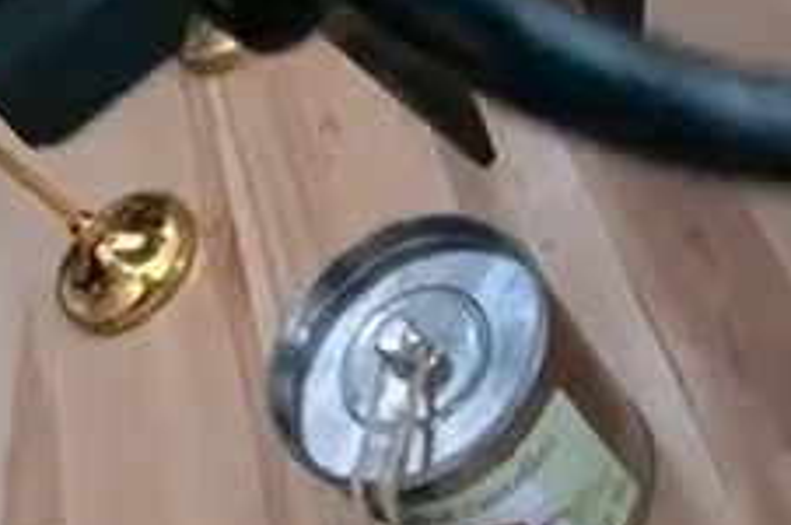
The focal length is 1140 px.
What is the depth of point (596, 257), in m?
0.374
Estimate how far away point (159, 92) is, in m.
0.519
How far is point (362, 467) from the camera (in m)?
0.262
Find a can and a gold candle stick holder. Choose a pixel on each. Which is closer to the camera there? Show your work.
Can: at (432, 344), depth ≈ 27.1 cm
Gold candle stick holder: at (127, 260), depth ≈ 46.1 cm
Compare the depths: 27.1 < 46.1
Closer: can
